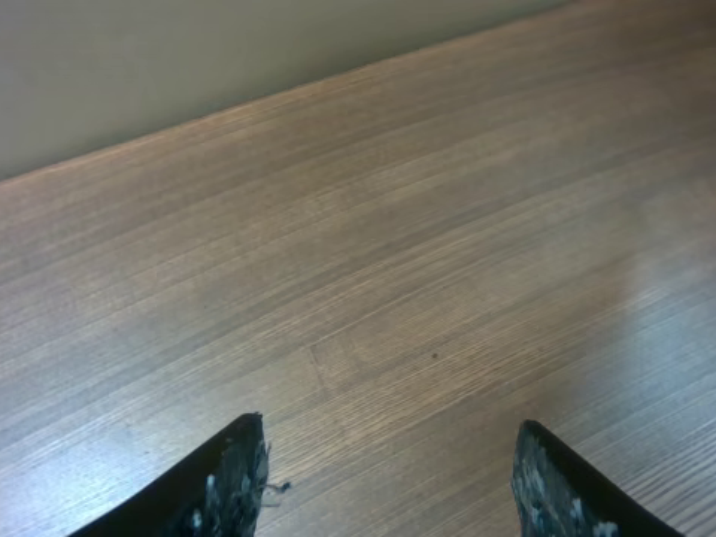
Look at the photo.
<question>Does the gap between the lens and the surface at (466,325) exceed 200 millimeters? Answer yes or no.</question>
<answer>Yes.</answer>
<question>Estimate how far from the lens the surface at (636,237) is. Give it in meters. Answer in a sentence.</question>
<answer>From the viewpoint of this photo, the surface at (636,237) is 0.493 meters away.</answer>
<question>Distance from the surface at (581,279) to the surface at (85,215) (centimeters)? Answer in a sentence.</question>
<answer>The estimated distance from the surface at (581,279) to the surface at (85,215) is 49.9 centimeters.</answer>
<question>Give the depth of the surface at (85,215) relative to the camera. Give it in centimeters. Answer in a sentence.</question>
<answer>Looking through the camera, the surface at (85,215) is about 49.7 centimeters away.</answer>
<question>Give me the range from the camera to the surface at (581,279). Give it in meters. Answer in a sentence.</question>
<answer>In camera coordinates, the surface at (581,279) has a depth of 0.475 meters.</answer>
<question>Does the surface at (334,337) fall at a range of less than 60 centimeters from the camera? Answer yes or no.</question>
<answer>Yes.</answer>
